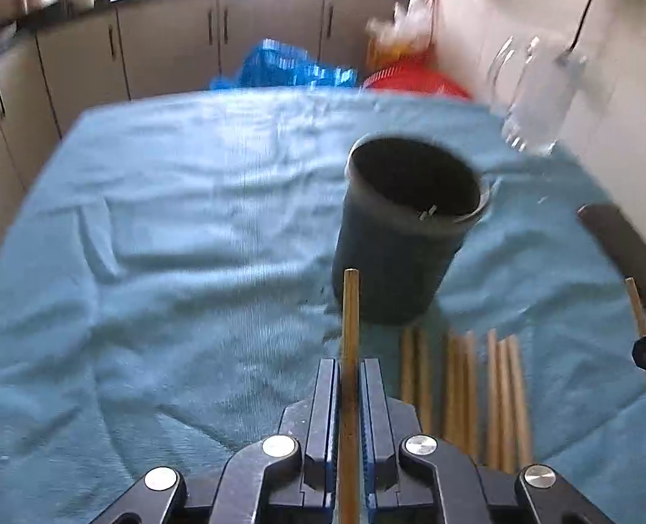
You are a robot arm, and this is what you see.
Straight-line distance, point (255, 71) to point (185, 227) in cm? Somewhere around 65.4 centimetres.
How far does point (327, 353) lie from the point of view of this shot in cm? Depth: 23.6 centimetres.
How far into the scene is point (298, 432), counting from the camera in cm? Approximately 8.6 centimetres.
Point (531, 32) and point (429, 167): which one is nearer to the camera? Closer: point (429, 167)
